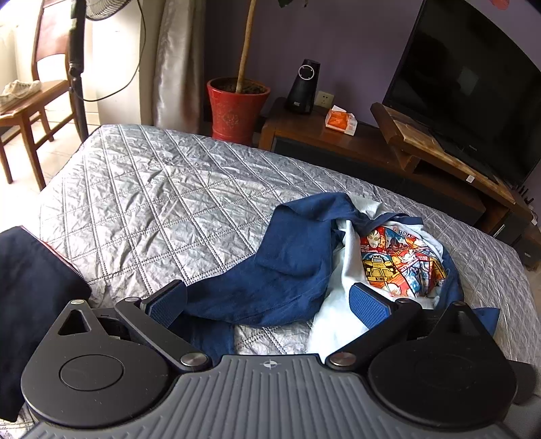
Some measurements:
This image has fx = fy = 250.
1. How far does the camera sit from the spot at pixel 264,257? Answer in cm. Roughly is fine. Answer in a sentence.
The range from the camera to the spot at pixel 264,257 is 34 cm.
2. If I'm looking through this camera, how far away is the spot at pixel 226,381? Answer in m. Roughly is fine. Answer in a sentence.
The spot at pixel 226,381 is at a depth of 0.05 m.
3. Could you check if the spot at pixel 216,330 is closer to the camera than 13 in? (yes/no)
Yes
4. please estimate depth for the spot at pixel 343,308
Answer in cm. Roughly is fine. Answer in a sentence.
In this image, the depth of the spot at pixel 343,308 is roughly 30 cm.
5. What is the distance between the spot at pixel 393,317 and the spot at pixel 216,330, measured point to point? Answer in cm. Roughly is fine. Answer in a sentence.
The distance of the spot at pixel 393,317 from the spot at pixel 216,330 is about 23 cm.
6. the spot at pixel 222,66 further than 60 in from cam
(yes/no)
No
